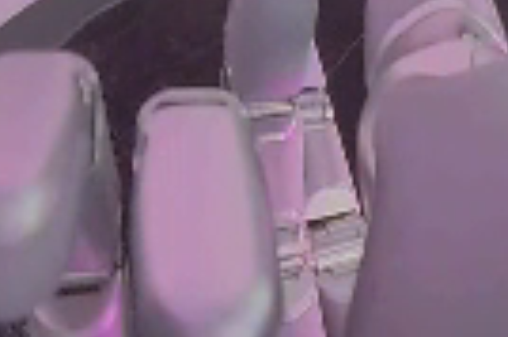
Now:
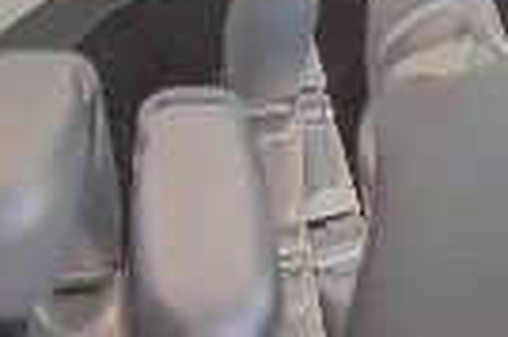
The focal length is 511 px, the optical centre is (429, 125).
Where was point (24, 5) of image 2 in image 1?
[6, 12]
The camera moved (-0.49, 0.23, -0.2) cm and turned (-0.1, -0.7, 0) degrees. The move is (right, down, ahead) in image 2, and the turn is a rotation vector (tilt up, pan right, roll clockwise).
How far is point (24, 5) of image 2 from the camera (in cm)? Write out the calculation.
Match in image 1: (6, 12)
Lens distortion: too large to triangulate
Depth ≈ 19.1 cm
